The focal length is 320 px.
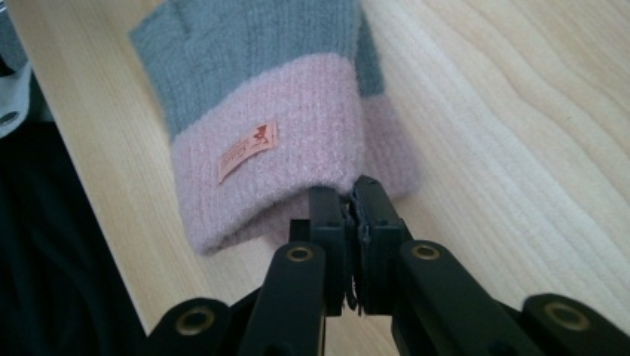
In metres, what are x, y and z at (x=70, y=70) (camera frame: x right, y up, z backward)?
(-0.152, 0.067, -0.200)

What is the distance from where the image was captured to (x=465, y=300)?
0.06 meters

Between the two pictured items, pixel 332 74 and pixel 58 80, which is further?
pixel 58 80

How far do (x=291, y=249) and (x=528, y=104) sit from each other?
0.15 m

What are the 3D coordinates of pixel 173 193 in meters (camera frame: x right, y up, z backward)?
(-0.078, -0.009, -0.177)

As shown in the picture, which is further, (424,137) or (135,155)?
(135,155)

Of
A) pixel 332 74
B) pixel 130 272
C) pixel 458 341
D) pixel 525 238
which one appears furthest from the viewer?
pixel 130 272

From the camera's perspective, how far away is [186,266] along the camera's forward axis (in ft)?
0.56

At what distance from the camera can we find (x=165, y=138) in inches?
7.20

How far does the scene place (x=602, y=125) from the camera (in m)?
0.15

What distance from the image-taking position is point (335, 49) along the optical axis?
0.412ft

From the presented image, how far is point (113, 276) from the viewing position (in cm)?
19.6

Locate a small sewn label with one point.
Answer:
(247,152)

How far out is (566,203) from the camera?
5.90 inches

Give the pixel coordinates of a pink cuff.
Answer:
(275, 163)

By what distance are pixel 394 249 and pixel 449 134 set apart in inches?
4.20

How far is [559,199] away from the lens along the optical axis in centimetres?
15.1

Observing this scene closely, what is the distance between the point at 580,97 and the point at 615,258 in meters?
0.08

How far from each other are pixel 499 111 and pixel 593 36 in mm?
60
